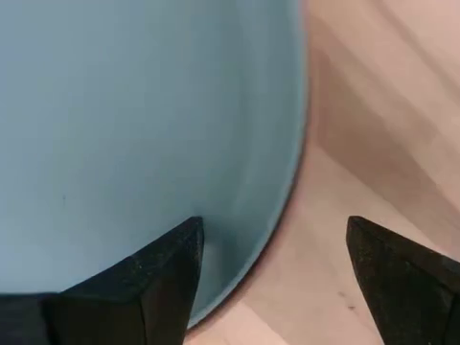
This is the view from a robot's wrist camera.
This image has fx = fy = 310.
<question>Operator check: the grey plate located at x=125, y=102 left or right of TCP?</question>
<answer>left</answer>
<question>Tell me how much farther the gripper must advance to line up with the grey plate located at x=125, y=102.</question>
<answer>Close to 0.8 in.</answer>
